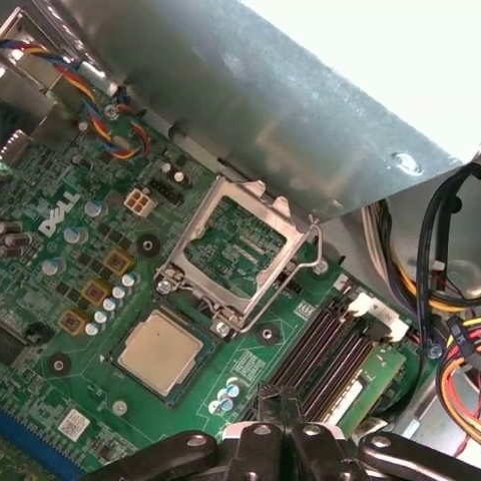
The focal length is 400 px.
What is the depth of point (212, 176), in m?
0.205
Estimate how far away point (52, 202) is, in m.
0.201
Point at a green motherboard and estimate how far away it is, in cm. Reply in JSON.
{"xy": [56, 320], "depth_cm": 20.0}
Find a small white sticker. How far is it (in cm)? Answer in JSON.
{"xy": [76, 423], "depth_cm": 19.9}
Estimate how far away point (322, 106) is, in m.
0.077
